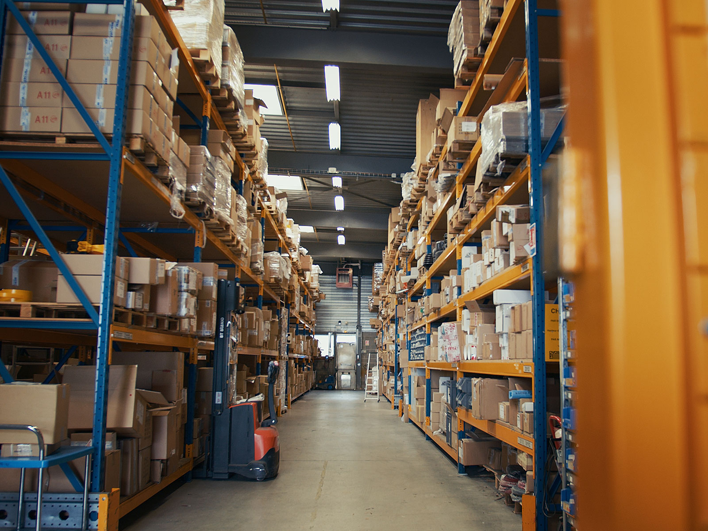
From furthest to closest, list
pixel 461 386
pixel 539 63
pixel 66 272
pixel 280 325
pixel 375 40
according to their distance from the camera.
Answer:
pixel 280 325 > pixel 375 40 > pixel 461 386 > pixel 539 63 > pixel 66 272

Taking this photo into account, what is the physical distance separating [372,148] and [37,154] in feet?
34.4

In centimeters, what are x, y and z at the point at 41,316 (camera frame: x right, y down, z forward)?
(-243, 40, 413)

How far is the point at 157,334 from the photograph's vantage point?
4.71 m

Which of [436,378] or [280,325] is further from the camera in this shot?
[280,325]

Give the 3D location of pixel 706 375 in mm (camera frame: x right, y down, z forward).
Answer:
(606, 190, 929)

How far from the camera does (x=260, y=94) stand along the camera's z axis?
36.4 ft

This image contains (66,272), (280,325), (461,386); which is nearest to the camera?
(66,272)

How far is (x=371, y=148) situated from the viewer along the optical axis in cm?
1374

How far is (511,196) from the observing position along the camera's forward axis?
17.2 ft

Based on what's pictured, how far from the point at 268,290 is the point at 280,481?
556 cm

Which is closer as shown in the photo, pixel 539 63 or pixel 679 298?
pixel 679 298

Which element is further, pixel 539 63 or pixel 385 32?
pixel 385 32

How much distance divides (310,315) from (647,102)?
20396 mm

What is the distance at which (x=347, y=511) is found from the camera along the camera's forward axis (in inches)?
189

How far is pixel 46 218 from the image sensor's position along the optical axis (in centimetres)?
582

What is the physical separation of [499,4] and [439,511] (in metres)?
4.75

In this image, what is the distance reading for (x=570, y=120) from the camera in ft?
3.86

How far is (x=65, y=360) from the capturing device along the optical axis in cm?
597

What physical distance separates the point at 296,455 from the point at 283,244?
6.25 meters

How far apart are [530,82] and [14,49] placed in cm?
398

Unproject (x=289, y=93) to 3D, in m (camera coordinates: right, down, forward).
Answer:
(-1.38, -3.64, 11.31)

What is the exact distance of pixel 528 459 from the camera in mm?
4274
